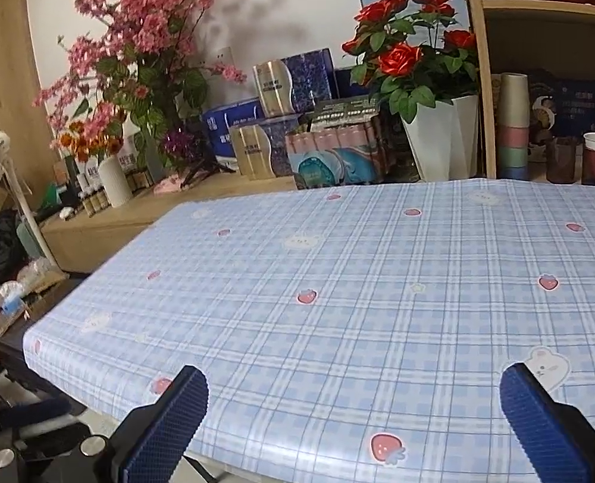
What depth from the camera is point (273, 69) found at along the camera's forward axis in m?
0.908

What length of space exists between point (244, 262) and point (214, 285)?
0.064 m

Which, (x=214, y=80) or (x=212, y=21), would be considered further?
(x=214, y=80)

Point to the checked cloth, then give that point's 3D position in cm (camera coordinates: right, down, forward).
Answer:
[444,303], at (16.1, 6.8, 37.7)

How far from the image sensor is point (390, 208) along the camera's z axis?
0.622 meters

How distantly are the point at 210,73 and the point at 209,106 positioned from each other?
0.428 ft

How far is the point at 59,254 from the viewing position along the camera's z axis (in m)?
1.566

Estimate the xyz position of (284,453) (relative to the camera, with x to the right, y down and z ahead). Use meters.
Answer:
(-0.016, 0.177, 0.272)

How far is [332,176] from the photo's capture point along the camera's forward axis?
2.580 ft

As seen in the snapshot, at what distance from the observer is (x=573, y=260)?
1.217 feet

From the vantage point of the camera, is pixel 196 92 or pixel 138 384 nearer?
pixel 138 384

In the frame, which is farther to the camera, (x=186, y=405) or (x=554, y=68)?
(x=554, y=68)

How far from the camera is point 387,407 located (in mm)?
284

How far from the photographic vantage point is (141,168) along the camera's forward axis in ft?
4.631

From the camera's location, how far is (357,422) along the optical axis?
27.7cm

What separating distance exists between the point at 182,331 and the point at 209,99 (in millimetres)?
1034

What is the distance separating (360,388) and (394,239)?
0.270 meters

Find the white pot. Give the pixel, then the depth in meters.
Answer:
(441, 140), 0.660 meters

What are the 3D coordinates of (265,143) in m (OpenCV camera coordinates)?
(-0.095, -0.275, 1.003)
